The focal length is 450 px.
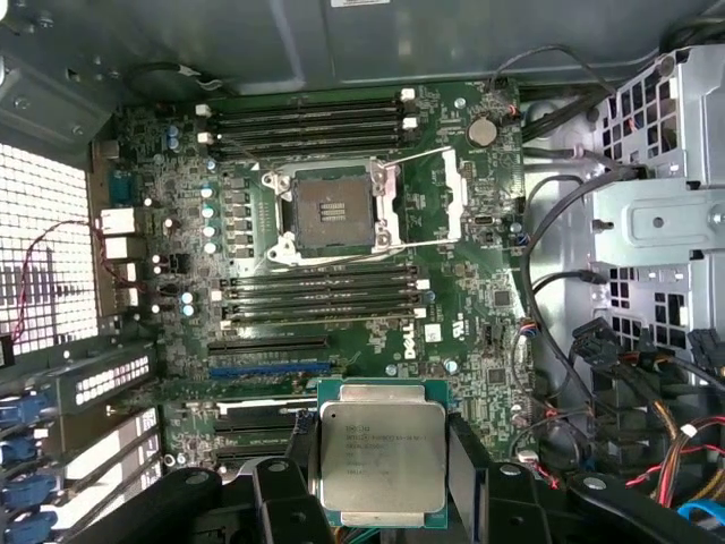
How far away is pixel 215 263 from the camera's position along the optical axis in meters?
0.340

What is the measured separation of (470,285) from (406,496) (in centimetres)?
20.8

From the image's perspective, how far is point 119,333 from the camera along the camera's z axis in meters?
0.319

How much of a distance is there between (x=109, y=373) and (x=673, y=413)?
34.2cm

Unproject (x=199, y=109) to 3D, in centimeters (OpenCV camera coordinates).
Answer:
(-11.5, -12.2, 31.9)

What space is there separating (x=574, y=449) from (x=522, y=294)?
0.395 feet

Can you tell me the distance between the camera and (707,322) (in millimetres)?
256

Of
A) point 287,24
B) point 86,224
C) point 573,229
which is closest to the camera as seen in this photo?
point 287,24

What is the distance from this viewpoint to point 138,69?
283 mm

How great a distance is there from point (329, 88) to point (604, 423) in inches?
11.75

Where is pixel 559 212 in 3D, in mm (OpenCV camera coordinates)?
(124, -42, 280)

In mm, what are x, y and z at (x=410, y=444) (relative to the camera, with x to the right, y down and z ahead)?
(17, 56, 152)

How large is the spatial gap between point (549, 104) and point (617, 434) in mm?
243

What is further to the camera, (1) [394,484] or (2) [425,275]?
(2) [425,275]

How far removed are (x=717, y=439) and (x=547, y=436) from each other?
0.361ft

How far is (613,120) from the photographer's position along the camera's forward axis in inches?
12.64

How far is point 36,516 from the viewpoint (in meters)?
0.227

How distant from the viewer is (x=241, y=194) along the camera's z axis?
1.090 feet

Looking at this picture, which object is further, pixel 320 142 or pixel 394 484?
pixel 320 142

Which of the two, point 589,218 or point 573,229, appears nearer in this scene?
point 589,218

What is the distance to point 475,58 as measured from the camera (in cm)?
30.3

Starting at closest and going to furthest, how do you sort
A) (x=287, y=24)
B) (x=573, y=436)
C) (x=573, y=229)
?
(x=287, y=24) < (x=573, y=436) < (x=573, y=229)

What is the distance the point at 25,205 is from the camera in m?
0.247
